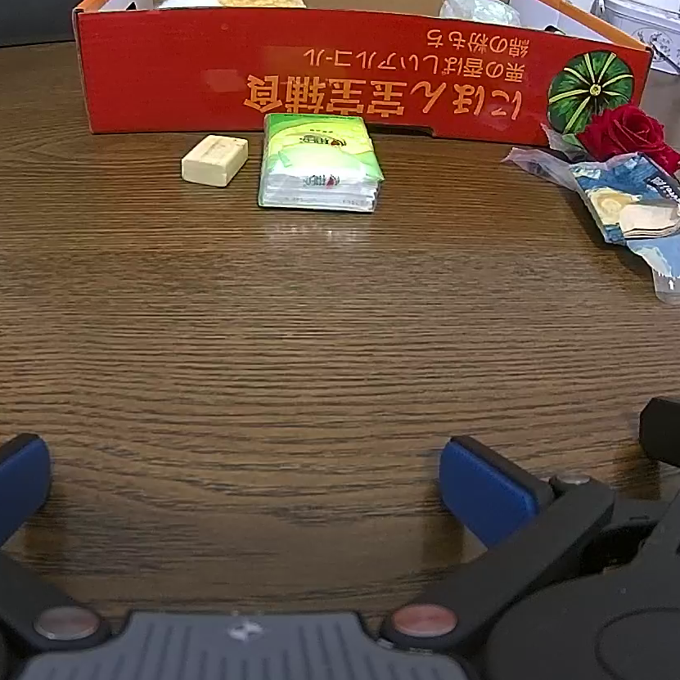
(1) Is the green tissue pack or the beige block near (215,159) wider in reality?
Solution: the green tissue pack
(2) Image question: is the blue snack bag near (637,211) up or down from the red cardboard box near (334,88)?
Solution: down
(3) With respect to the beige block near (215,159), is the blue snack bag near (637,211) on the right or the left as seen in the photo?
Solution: right
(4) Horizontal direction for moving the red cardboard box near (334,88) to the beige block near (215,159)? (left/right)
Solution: left
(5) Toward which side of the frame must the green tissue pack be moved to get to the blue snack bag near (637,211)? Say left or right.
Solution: right
